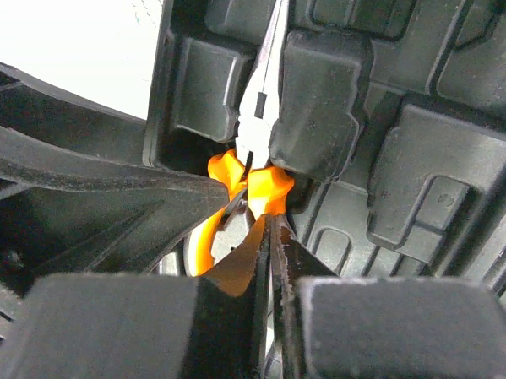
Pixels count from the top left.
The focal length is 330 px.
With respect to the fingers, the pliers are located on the left.
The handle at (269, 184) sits 1.8 cm from the gripper's fingertips.
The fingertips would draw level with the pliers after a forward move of 1.7 cm.
